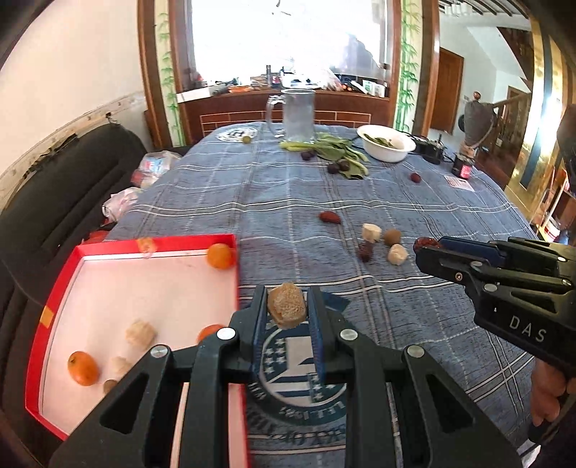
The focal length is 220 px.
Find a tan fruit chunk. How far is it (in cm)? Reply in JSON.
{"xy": [287, 305], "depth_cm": 11.0}
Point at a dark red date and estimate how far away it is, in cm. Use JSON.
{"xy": [425, 243], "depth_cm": 12.8}
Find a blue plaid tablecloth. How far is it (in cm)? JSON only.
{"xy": [288, 202], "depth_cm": 34.2}
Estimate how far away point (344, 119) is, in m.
1.03
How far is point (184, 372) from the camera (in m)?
0.06
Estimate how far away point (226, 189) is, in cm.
37.6
